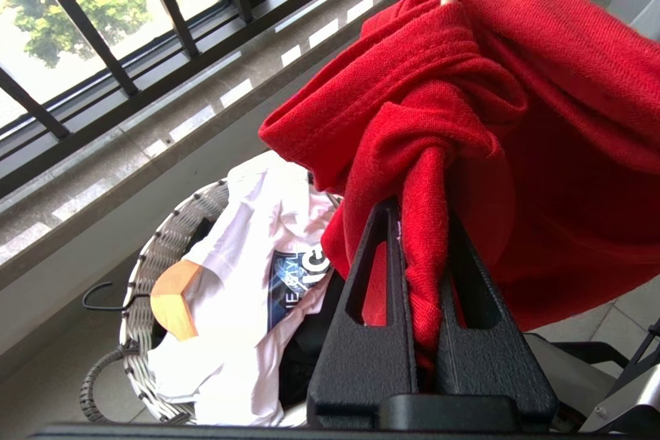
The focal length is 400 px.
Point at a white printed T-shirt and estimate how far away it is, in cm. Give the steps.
Pixel: (253, 269)
Endpoints: (172, 265), (312, 314)
Size in the image = sqrt((312 - 172)**2 + (314 - 265)**2) = 148 px
Physical size ~ 21.0 cm
Depth = focal length * physical size / size in the image = 400 * 21.0 / 148 = 56.8 cm
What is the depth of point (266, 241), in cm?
57.6
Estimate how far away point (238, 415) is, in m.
0.487
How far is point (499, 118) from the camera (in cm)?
11.7
